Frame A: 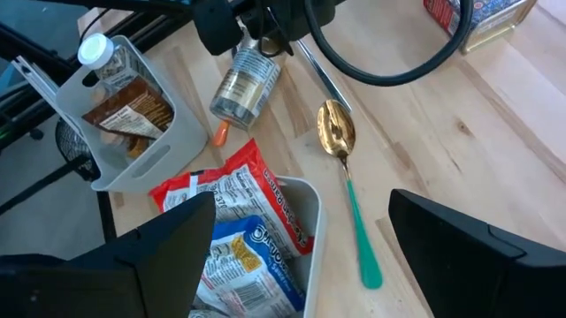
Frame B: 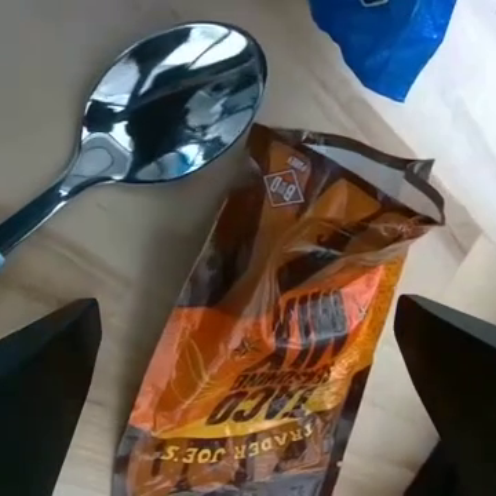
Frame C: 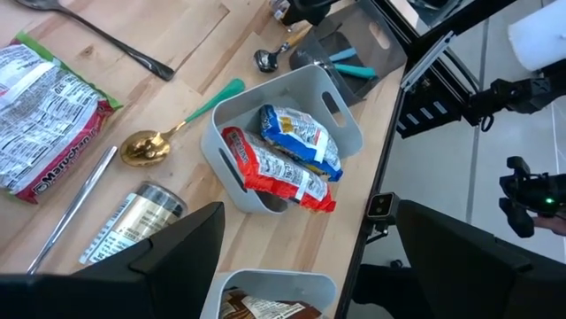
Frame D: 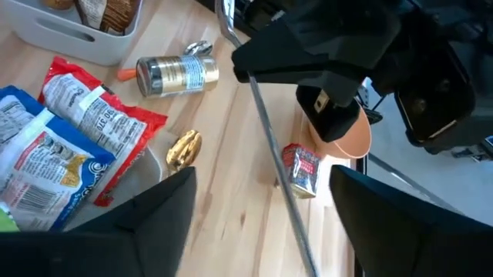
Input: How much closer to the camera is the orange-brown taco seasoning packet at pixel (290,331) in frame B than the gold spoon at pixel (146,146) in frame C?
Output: 20.2 centimetres
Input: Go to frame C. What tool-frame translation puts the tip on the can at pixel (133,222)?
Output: Left: 14.7 centimetres, down: 8.3 centimetres, forward: 12.5 centimetres
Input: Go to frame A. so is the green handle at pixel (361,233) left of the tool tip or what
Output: No
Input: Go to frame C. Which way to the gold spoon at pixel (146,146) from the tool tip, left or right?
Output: Left
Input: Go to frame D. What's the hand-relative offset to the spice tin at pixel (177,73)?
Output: Left: 10.7 centimetres, up: 1.5 centimetres, forward: 26.8 centimetres
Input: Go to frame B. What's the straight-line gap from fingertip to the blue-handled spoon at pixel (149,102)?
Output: 5.6 centimetres
